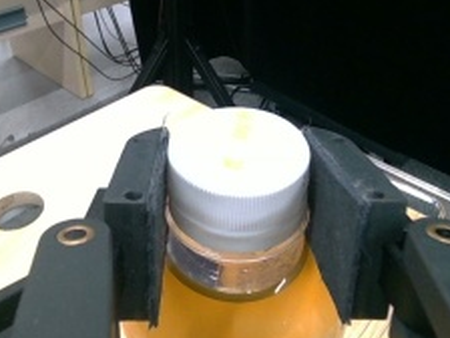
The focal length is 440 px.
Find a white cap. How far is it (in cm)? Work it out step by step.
Pixel: (236, 149)
Opposite edges: (167, 179), (306, 179)
Span in the image = 306 - 167 = 139 px
True span ≈ 2.8 cm
Depth = focal length · true span / span in the image = 440 · 2.8 / 139 = 8.9 cm
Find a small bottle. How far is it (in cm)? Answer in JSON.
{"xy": [248, 318], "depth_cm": 8.9}
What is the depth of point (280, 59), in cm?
140.6
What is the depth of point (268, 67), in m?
1.46
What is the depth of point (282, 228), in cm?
8.7
